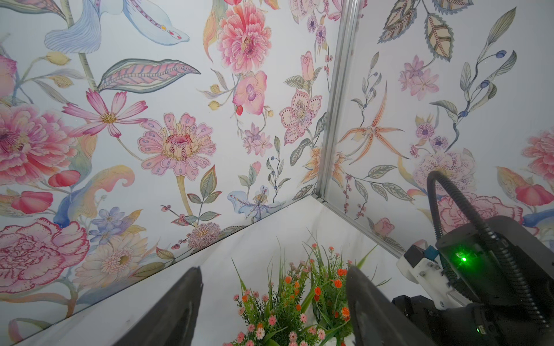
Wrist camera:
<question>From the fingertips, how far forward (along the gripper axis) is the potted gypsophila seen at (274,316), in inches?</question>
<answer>3.3</answer>
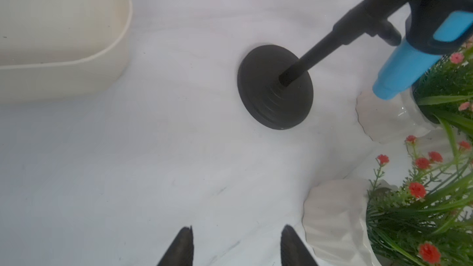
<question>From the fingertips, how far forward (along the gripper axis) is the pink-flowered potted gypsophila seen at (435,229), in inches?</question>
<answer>1.8</answer>
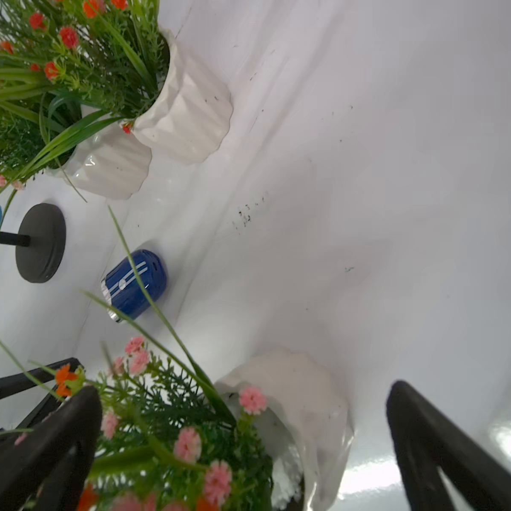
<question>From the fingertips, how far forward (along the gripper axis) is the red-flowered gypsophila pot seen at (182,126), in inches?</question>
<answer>7.9</answer>
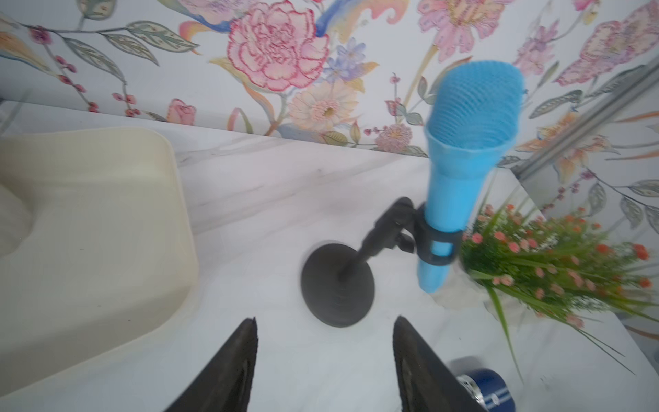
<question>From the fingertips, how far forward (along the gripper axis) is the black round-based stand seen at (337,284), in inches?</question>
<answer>7.1</answer>
